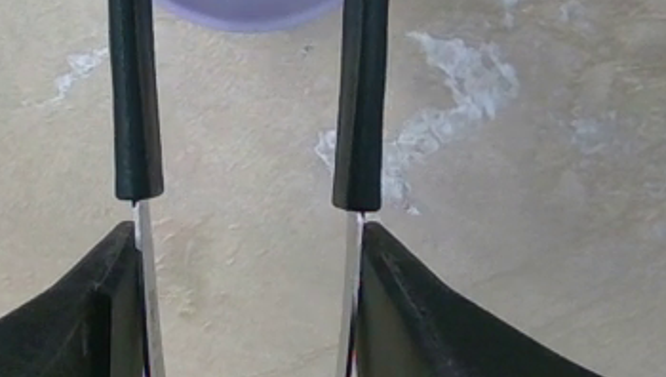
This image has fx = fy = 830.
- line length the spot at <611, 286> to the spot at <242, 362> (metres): 0.115
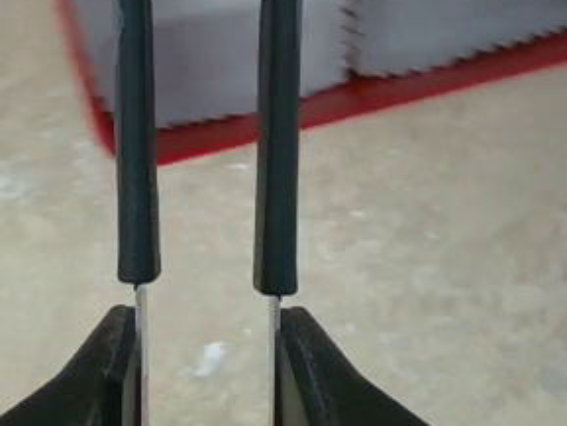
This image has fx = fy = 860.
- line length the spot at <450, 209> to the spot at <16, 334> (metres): 0.165
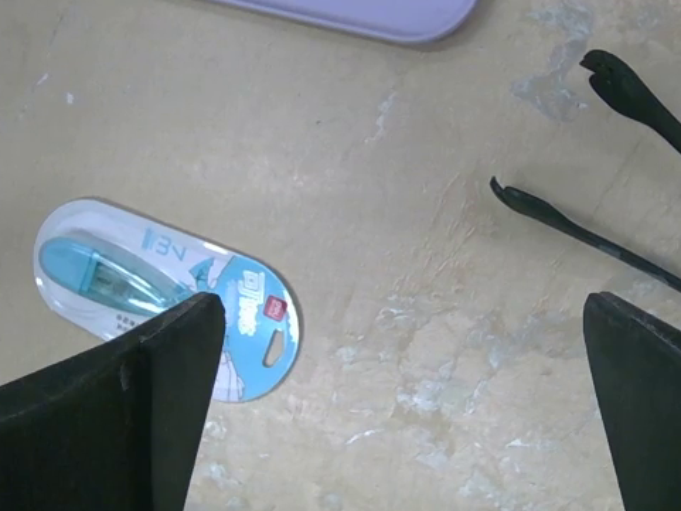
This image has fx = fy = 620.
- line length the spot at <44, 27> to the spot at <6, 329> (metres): 0.179
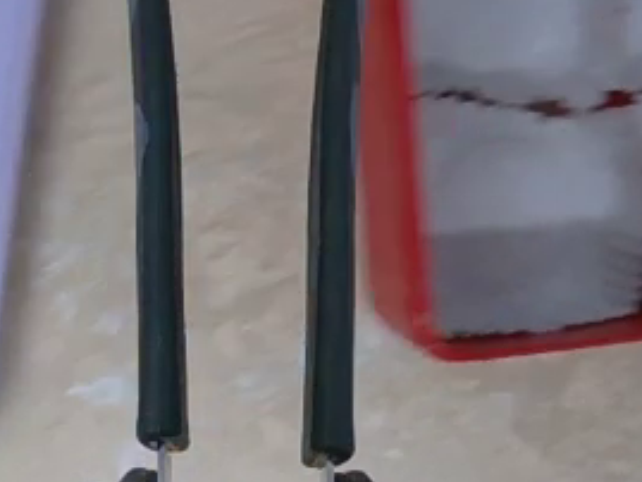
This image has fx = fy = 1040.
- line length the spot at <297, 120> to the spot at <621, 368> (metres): 0.133
